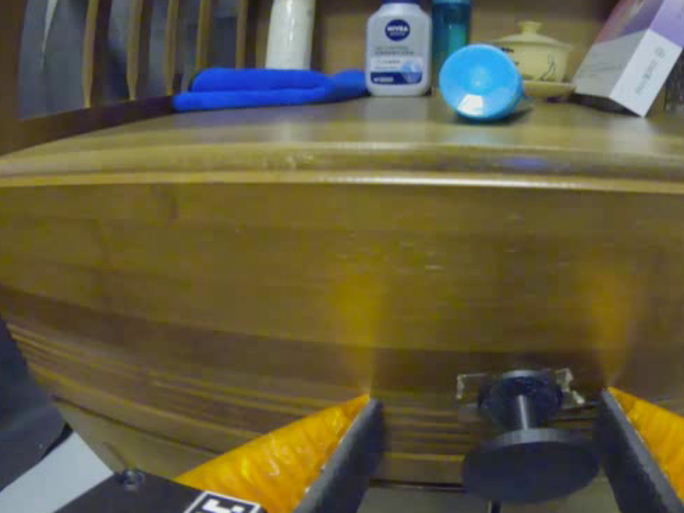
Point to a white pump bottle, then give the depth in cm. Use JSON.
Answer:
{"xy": [397, 41], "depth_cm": 38.9}

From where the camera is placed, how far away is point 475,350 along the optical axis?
0.131m

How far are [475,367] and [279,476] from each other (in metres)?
0.073

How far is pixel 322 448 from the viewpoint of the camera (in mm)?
120

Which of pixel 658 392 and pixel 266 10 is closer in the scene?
pixel 658 392

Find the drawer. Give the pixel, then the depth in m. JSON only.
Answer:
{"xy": [481, 331], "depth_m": 0.127}

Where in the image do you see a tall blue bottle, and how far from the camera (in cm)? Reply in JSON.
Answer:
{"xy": [449, 17], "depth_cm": 37.9}

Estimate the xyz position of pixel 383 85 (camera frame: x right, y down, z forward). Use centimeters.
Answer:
(3.3, -19.2, 41.5)

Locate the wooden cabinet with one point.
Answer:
(481,275)

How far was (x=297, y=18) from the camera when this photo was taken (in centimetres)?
40.1

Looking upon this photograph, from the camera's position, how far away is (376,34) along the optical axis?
39.2 cm

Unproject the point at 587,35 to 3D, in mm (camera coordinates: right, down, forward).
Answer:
(241, -272, 367)

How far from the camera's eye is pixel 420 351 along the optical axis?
0.449 feet

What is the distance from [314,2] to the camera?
0.400 m

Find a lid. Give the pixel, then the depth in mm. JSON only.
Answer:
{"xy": [530, 39], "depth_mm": 329}

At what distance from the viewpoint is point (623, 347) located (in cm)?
11.8

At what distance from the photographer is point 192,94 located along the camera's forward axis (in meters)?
0.352

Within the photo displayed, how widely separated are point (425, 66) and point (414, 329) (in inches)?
14.45

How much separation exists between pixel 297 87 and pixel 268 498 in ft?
1.086

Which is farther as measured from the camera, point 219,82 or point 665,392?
point 219,82

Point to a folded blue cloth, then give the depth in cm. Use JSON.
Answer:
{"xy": [265, 88], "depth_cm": 34.4}

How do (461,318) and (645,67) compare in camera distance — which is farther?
(645,67)

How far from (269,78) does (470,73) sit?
226mm
